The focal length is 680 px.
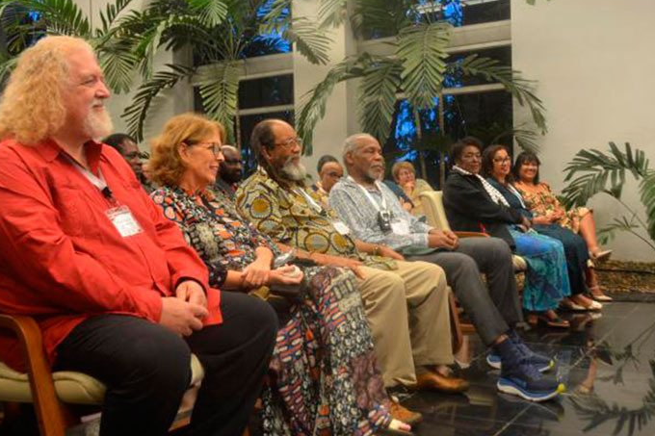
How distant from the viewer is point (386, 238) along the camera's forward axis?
137 inches

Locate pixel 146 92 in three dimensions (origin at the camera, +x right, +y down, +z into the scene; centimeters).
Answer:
(-214, -148, 808)

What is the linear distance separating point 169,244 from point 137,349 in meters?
0.52

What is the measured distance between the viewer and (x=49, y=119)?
187cm

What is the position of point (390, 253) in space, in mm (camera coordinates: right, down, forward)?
(307, 173, 3289)

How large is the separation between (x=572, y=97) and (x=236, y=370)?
19.5 feet

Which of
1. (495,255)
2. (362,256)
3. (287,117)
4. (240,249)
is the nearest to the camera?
(240,249)

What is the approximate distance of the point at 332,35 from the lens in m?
7.92

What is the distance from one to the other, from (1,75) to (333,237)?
642cm

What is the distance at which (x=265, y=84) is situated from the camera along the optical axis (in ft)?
29.4

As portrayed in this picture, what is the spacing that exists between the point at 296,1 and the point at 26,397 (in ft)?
23.1

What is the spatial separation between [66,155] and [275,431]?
3.79ft

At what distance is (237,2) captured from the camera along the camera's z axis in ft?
24.3

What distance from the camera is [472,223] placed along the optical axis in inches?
176

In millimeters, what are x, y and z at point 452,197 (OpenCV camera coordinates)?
(816, -132, 4432)

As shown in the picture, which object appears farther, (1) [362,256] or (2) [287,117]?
(2) [287,117]

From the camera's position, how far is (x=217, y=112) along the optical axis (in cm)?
728

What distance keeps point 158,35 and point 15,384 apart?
5.85 metres

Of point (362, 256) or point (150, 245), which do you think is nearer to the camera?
point (150, 245)

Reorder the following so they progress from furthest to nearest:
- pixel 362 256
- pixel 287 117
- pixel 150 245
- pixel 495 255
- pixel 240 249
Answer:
1. pixel 287 117
2. pixel 495 255
3. pixel 362 256
4. pixel 240 249
5. pixel 150 245

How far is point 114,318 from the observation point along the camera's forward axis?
1.73 m

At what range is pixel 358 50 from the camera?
26.8ft

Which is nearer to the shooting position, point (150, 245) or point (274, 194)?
point (150, 245)
